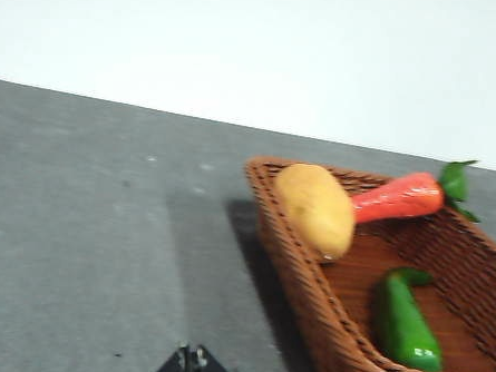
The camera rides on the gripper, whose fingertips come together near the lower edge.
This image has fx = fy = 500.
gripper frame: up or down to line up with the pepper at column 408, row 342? down
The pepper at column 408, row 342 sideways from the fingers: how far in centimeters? right: 12.9 cm
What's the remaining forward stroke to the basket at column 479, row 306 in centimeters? 23.5 cm
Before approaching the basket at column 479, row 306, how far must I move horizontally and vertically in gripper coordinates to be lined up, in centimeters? right: 21.8 cm, down: 9.7 cm
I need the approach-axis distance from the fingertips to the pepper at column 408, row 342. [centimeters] 15.3 cm
